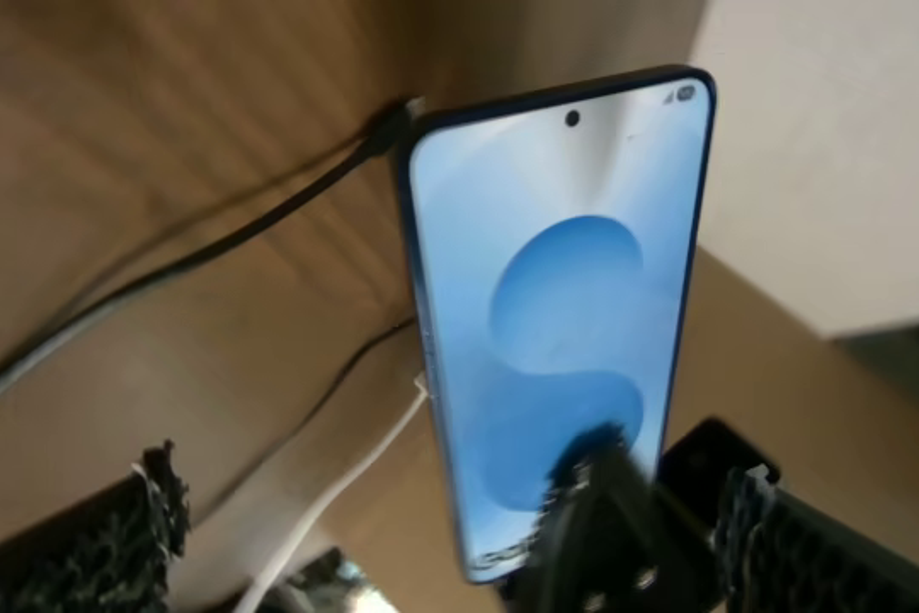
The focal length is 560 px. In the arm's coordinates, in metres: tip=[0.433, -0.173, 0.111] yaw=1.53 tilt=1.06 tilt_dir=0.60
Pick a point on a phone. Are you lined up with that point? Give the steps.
Phone: at (552, 176)
Spot straight below the gripper: (63, 107)
Offset right in the image: about 0.065 m
Offset up in the image: about -0.005 m
Image right, in the arm's axes = (cos(yaw), sin(yaw)) = (cos(1.53), sin(1.53)) = (0.041, 0.999)
Image up, in the arm's axes = (-sin(yaw), cos(yaw)) = (-0.999, 0.041)
Move = offset right * image right + offset up * image up = 0.065 * (0.041, 0.999) + (-0.005) * (-0.999, 0.041) = (0.008, 0.065) m
Target = tip + move = (0.433, -0.173) + (0.008, 0.065) = (0.441, -0.108) m
Length of the move = sqrt(0.008^2 + 0.065^2) = 0.065 m
Lined up (within 0.02 m)? 0.065 >= 0.02, so no
